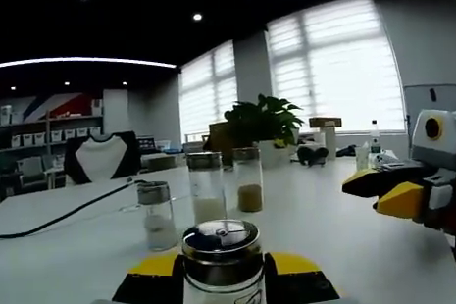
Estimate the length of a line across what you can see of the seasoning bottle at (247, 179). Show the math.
True size ~ 5.0 cm
Edges: (236, 181), (261, 178)
Size in pixels = sqrt((261 - 236)**2 + (181 - 178)**2) = 25 px
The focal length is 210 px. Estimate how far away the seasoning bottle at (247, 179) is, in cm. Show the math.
Depth = focal length * true size / size in pixels = 210 * 5.0 / 25 = 42.0 cm
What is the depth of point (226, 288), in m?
0.09
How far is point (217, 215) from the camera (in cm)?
32.1
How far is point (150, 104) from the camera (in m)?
5.22
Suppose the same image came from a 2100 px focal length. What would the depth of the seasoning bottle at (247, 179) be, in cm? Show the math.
Depth = focal length * true size / size in pixels = 2100 * 5.0 / 25 = 420.0 cm
